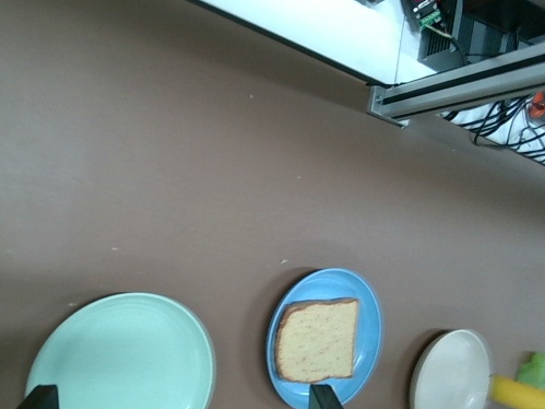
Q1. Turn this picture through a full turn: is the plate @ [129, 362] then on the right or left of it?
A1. Left.

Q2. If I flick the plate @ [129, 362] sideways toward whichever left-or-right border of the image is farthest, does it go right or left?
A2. Right.

